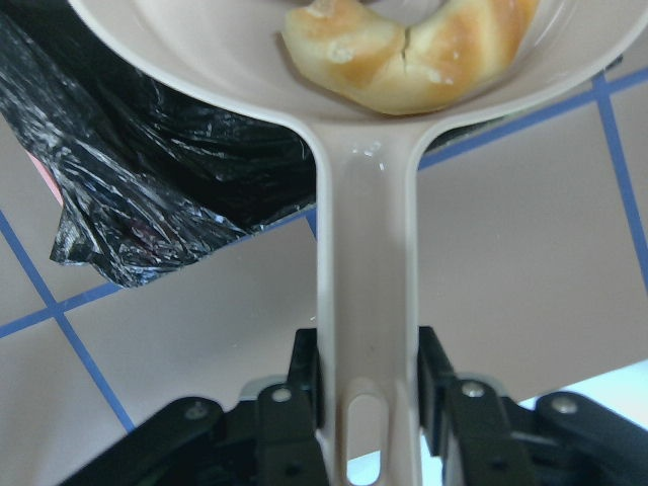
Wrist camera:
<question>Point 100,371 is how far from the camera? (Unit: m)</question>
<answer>0.422</answer>
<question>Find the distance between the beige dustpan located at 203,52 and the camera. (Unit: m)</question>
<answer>0.176</answer>
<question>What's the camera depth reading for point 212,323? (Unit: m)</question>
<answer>0.408</answer>
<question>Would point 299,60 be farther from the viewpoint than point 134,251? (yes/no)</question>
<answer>No.</answer>
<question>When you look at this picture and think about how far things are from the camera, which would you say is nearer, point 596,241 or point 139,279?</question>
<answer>point 139,279</answer>
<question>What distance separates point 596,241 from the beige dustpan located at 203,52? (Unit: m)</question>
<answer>0.345</answer>
